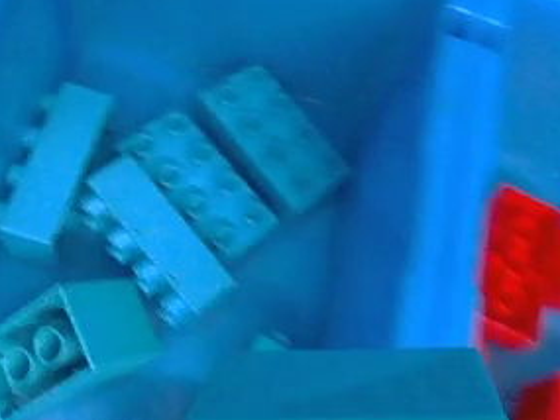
Prompt: Judging from the image, how far is the point at 130,187 from the point at 185,279? (in centimeters) A rough figure will do. Reply in plain English.
Response: The distance separating the point at 130,187 and the point at 185,279 is roughly 4 cm.

Prompt: For the point at 130,187 and the point at 525,165, whose distance to the camera is larger? Reply in plain English.
Response: Of the point at 130,187 and the point at 525,165, the more distant from the viewpoint is the point at 525,165.

Prompt: Does the point at 56,138 fall at a range of less than 20 cm from the camera? Write 1 for yes and 0 for no.
Response: 0

Prompt: does the camera sit more than 20 cm from the point at 32,265
Write 1 for yes and 0 for no.
Response: 1

Prompt: Any idea how far the point at 350,189 is from the point at 32,265? (in centimeters) A rough figure will do. Reply in plain English.
Response: The point at 32,265 lies at a distance from the point at 350,189 of about 13 cm.

Prompt: What distance is the point at 350,189 from the camera at? (in centimeters) A rough figure will do. Reply in plain English.
Response: In this image, the depth of the point at 350,189 is roughly 32 cm.

Prompt: For this image, determine the depth of the point at 185,279. (in centimeters) A rough figure will do. Reply in plain English.
Response: From the viewpoint of this photo, the point at 185,279 is 28 cm away.

